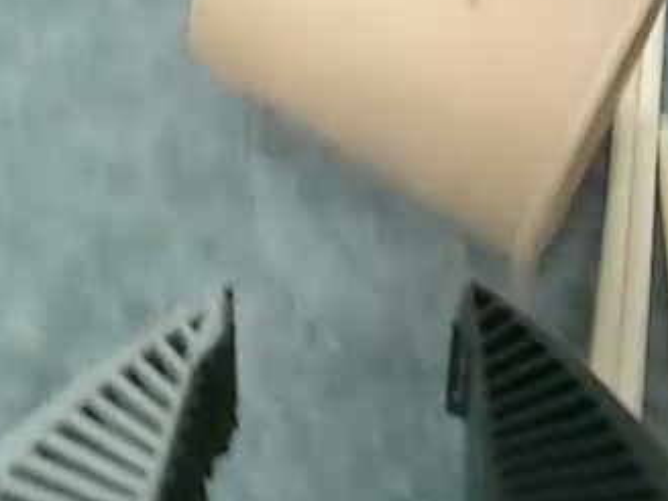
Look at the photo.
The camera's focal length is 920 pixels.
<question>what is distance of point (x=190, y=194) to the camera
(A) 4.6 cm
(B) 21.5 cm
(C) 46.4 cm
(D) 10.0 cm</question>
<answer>B</answer>
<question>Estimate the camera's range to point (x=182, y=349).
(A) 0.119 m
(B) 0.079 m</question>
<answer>A</answer>
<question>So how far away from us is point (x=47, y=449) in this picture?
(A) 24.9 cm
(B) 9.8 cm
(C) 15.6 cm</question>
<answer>B</answer>
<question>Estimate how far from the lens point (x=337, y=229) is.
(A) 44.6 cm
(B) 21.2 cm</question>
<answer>B</answer>
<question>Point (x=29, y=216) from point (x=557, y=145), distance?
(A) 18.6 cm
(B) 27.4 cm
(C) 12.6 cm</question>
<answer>C</answer>
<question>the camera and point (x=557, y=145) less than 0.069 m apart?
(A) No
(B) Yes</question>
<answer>A</answer>
